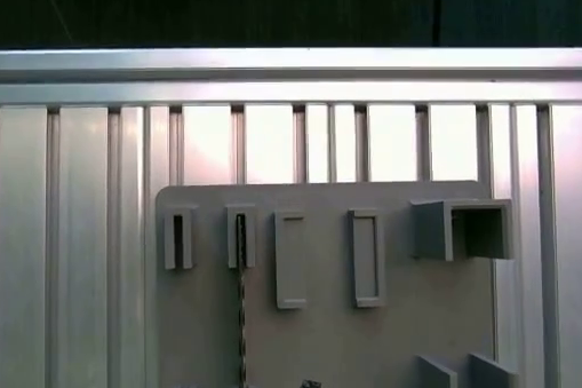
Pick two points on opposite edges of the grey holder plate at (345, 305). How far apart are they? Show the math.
Actual size: about 20.6 cm
Opposite edges: (160, 334), (492, 327)
Size in pixels = sqrt((492 - 160)^2 + (334 - 327)^2) = 332 px
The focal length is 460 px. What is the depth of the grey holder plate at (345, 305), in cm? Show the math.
Distance = focal length * actual size / size in pixels = 460 * 20.6 / 332 = 28.5 cm
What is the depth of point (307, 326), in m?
0.278
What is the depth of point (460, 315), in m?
0.279
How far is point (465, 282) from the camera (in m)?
0.280
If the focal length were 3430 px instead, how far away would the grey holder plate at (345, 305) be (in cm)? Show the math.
Distance = focal length * actual size / size in pixels = 3430 * 20.6 / 332 = 212.8 cm
